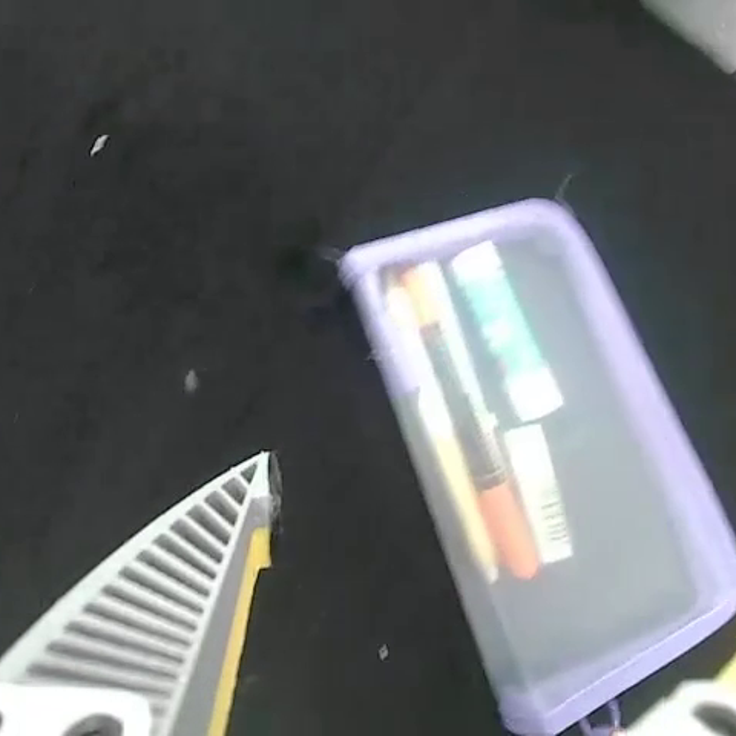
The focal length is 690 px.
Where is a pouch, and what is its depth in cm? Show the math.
Position in the image: (598, 506)
Edges: (469, 216), (638, 682)
Apparent size = √((638 - 469)² + (682 - 216)²) = 496 px
True size ≈ 22.8 cm
Distance = focal length · true size / apparent size = 690 · 22.8 / 496 = 31.7 cm
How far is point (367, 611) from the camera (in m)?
0.30
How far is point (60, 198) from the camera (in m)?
0.30
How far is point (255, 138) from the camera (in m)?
0.33
